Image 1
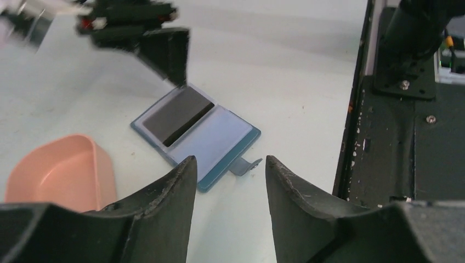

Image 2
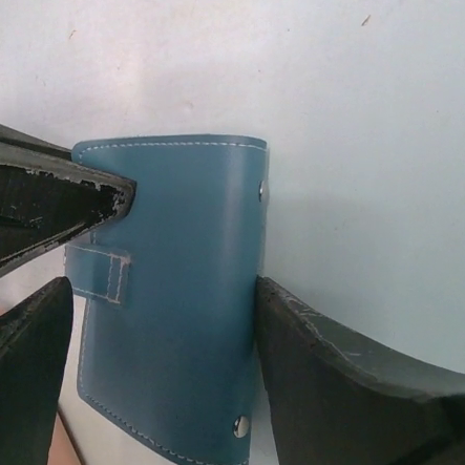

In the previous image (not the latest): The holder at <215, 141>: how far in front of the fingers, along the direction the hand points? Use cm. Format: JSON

{"value_cm": 10.2}

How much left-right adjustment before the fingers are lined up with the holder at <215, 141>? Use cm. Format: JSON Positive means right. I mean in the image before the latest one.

{"right_cm": -2.2}

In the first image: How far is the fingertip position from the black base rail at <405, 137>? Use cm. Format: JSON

{"value_cm": 23.5}

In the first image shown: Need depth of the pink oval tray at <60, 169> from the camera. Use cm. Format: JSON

{"value_cm": 30.7}

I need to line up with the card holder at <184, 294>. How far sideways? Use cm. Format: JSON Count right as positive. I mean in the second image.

{"right_cm": 0.7}

